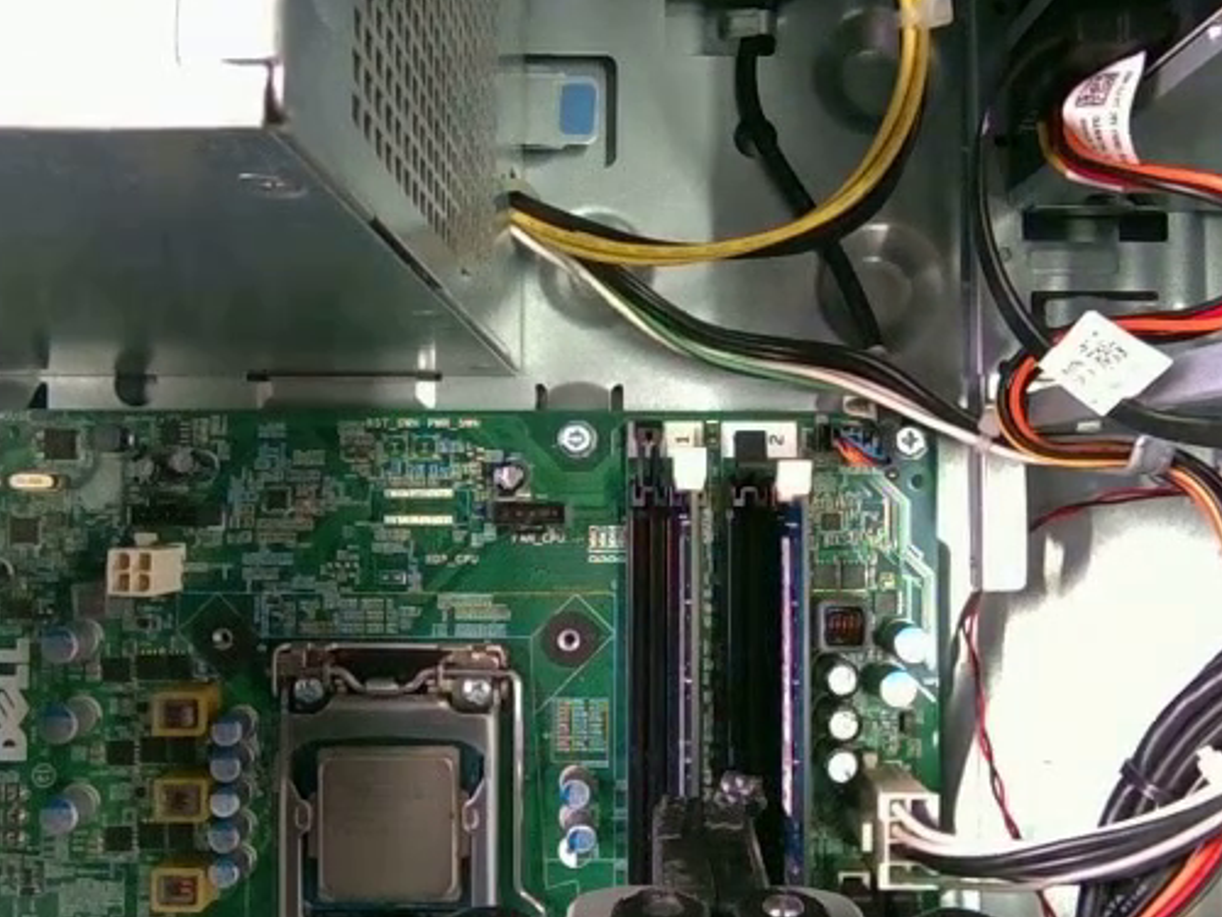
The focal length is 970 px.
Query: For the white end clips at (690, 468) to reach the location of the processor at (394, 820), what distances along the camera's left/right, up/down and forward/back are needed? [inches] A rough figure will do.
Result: 2 in left, 3 in down and 0 in forward.
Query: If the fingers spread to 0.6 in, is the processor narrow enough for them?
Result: No.
